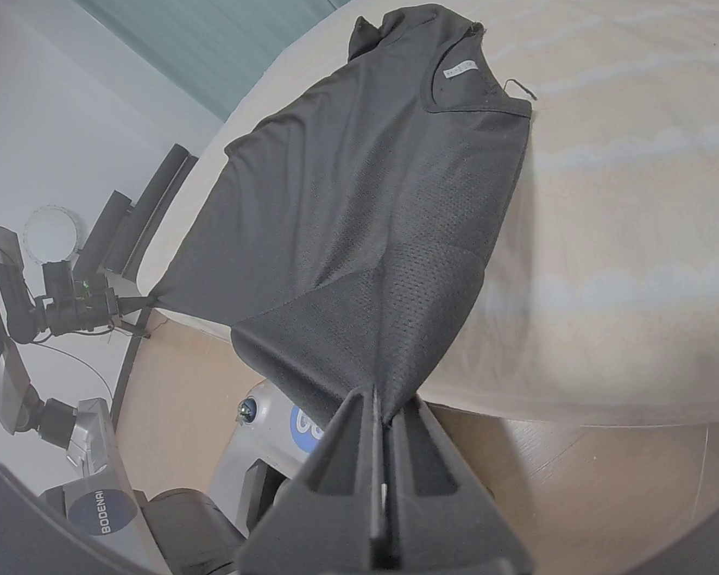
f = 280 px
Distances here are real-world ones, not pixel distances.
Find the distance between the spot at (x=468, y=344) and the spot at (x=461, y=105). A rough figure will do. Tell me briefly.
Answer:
Around 17 centimetres.
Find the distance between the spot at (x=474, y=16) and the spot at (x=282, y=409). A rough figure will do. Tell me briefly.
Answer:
Around 62 centimetres.
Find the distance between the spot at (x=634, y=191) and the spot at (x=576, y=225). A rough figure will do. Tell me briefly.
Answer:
Around 4 centimetres.
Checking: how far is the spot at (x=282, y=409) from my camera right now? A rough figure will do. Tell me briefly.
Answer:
Around 43 centimetres.
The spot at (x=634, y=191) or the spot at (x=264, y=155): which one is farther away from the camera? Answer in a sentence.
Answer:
The farther one is the spot at (x=264, y=155).
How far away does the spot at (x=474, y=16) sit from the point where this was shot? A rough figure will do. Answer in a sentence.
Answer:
That's 23 centimetres.
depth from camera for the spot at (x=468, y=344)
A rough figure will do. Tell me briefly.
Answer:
Maybe 14 centimetres.
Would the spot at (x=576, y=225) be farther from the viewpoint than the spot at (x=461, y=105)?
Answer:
No
